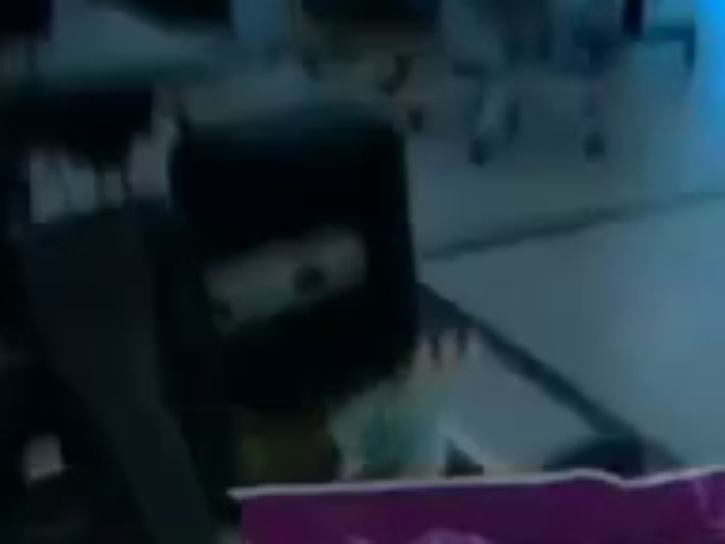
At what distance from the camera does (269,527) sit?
121 millimetres

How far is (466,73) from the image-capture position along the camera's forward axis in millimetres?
4775

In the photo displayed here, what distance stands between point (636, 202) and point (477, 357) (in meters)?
1.14

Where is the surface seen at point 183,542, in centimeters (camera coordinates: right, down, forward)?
(-2.3, 3.6, 17.2)

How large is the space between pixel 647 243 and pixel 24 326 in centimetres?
329.9

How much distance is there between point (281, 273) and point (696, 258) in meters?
3.18

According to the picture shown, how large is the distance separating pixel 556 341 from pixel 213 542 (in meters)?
2.71

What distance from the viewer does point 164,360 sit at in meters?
0.20

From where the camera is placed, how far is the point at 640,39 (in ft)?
16.26

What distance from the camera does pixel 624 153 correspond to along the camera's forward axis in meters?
4.10

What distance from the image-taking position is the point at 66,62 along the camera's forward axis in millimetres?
970

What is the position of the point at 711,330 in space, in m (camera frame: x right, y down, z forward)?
(0.832, 0.131, 2.884)

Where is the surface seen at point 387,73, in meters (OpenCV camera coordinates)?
(0.119, -0.724, 4.798)

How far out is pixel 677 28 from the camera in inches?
195.13

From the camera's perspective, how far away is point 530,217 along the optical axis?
11.785 ft

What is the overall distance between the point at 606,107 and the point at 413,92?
702 mm

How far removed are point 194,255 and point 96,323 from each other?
29 millimetres

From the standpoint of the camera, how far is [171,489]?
0.586 feet
